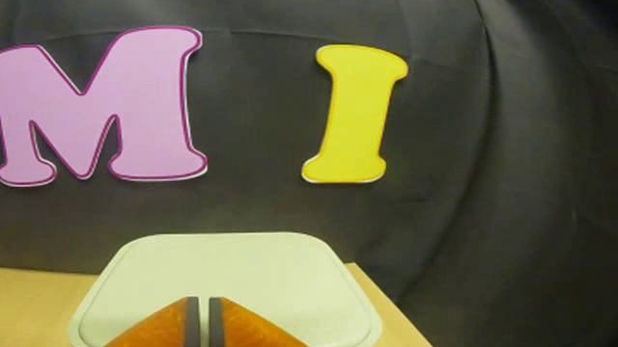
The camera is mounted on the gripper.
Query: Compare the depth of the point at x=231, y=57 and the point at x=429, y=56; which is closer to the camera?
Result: the point at x=231, y=57
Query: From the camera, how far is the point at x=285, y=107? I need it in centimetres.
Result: 46.9 cm
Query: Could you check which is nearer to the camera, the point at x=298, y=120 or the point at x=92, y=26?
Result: the point at x=92, y=26
